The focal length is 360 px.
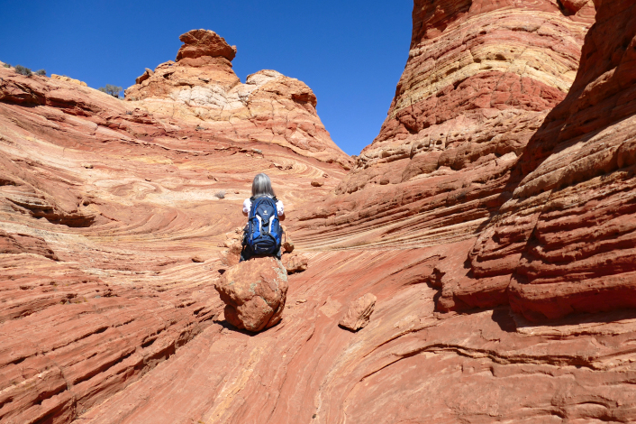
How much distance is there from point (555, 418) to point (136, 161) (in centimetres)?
2500

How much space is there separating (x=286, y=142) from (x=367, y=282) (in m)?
27.0

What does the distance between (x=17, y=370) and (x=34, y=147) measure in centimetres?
1950

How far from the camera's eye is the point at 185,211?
16.3 meters

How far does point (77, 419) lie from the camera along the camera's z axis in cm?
375

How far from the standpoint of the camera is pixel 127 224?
12.8m

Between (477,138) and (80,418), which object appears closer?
(80,418)

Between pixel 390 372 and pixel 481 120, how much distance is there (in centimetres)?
804

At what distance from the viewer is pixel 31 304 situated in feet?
14.7

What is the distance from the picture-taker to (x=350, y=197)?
11651mm

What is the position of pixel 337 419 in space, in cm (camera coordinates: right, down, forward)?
(24, 251, 432)

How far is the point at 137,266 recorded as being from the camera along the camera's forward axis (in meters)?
7.87

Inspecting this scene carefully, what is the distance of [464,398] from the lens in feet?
12.5

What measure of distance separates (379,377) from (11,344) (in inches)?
166

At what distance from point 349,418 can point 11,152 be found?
18031 mm

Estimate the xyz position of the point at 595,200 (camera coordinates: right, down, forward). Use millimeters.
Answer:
(3053, -123, 3919)

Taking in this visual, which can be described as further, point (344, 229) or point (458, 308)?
point (344, 229)

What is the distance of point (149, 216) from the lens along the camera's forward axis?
14.3 metres

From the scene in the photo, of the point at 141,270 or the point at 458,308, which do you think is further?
the point at 141,270

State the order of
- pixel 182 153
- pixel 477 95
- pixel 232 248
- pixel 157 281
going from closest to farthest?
pixel 157 281, pixel 232 248, pixel 477 95, pixel 182 153

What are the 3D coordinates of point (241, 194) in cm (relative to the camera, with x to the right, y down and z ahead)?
(-436, -100, 2108)

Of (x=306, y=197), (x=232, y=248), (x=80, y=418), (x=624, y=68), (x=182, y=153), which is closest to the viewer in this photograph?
(x=80, y=418)

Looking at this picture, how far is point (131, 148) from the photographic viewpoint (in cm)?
2458
